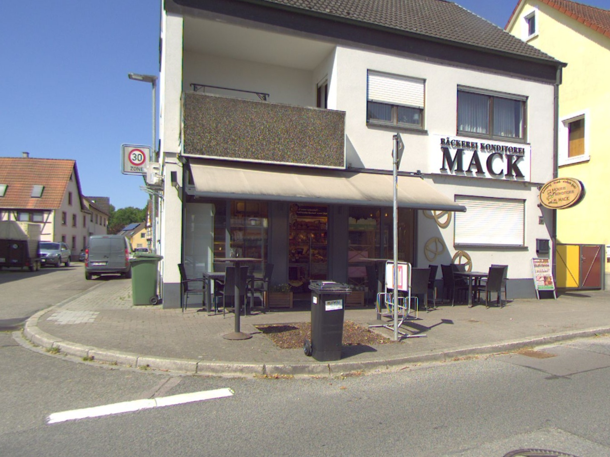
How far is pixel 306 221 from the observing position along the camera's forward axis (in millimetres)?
14580

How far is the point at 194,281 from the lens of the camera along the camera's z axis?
32.4 feet

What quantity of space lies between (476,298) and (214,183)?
287 inches

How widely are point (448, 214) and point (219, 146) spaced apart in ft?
20.3

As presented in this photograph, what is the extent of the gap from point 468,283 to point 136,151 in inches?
331

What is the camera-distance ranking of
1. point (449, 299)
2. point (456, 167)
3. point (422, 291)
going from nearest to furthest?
point (422, 291), point (449, 299), point (456, 167)

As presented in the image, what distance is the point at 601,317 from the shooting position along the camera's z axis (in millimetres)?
8863

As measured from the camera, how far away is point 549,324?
26.7 feet

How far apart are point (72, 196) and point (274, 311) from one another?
46.4 metres

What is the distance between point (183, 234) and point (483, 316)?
6475mm

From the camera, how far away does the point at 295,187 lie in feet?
29.2

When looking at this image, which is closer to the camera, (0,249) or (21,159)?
(0,249)

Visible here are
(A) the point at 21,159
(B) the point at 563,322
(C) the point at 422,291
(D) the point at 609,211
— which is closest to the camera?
(B) the point at 563,322

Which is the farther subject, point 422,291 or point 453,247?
point 453,247

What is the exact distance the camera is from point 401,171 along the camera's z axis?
11.2 m

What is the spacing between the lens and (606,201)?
604 inches

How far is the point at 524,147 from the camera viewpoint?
12499 millimetres

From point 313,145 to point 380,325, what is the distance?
412cm

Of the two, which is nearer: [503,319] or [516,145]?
[503,319]

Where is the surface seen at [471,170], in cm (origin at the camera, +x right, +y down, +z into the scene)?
(438, -147, 1186)

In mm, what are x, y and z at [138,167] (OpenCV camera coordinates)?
(-3858, -1355, 10508)

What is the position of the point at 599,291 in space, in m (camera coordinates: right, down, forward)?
(8.97, 1.87, 13.52)

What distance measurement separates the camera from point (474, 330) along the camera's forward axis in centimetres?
735
